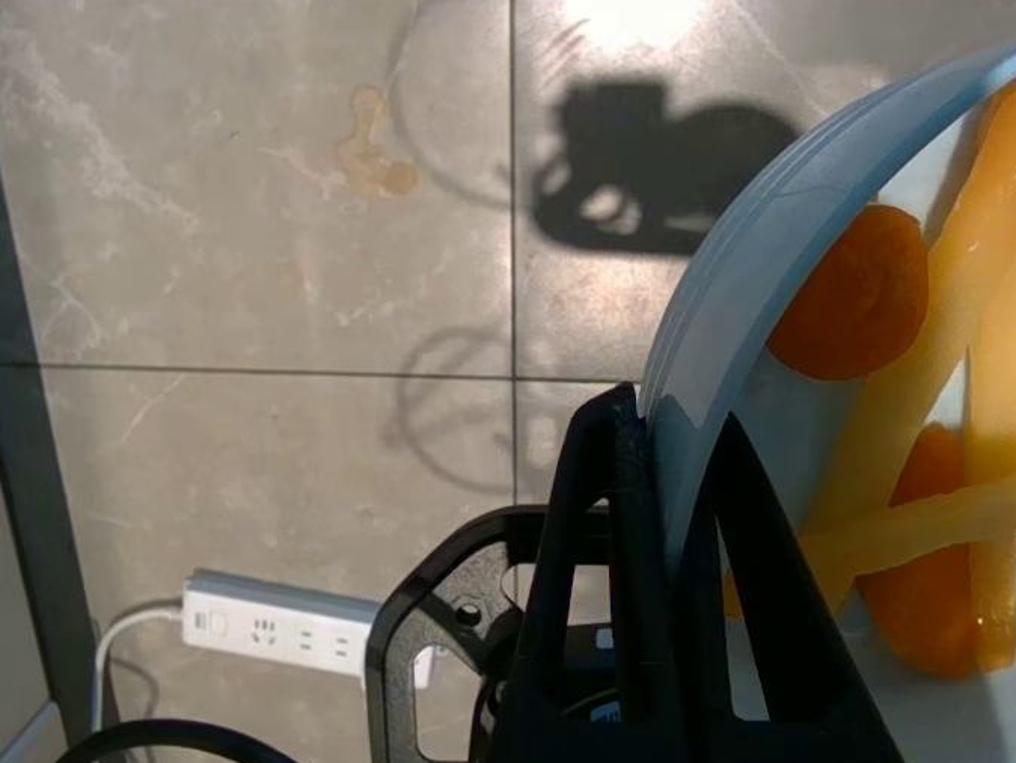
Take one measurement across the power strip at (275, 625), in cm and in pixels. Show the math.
Actual size ≈ 6.3 cm
Endpoints: (268, 659), (284, 585)
Size in the image = √((284 − 268)² + (659 − 585)²) = 76 px
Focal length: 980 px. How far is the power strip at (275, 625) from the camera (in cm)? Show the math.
Distance from the camera = focal length × actual size / size in the image = 980 × 6.3 / 76 = 81.2 cm
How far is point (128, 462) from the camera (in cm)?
78.9
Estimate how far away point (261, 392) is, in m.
0.760
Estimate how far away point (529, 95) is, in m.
0.667
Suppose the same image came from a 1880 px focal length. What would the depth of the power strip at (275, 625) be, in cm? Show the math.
Distance from the camera = focal length × actual size / size in the image = 1880 × 6.3 / 76 = 155.8 cm
